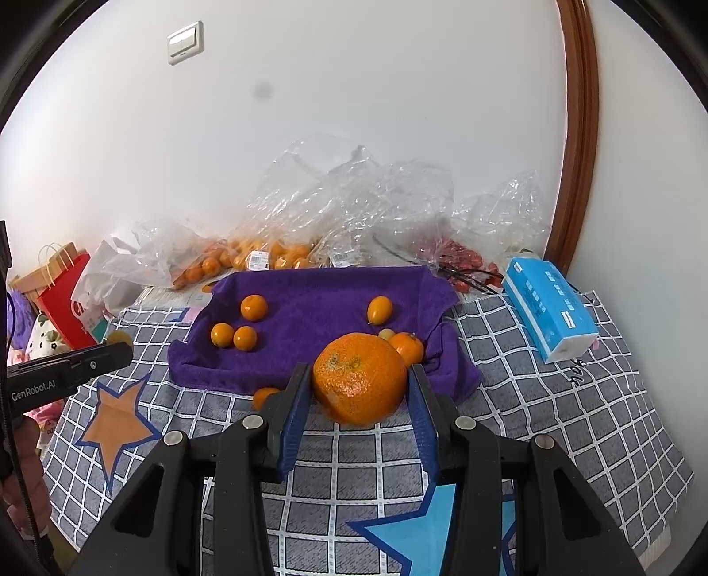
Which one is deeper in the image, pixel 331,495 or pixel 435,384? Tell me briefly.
That would be pixel 435,384.

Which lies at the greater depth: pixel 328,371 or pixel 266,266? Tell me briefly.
Pixel 266,266 is the more distant one.

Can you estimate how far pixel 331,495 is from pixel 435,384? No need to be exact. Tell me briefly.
I'd say 6 inches.

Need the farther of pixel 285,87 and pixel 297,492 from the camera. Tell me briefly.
Farther: pixel 285,87

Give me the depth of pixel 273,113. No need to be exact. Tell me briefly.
Estimated at 16 inches.

